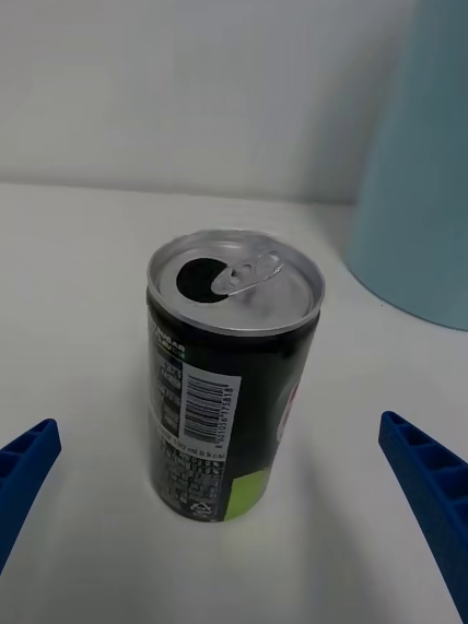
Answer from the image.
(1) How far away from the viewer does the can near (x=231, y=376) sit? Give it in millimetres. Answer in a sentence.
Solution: The camera is 117 mm from the can near (x=231, y=376).
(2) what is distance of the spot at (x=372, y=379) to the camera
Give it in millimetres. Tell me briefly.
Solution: About 245 mm from the camera.
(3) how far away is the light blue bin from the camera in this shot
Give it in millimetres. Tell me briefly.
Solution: Depth: 241 mm.
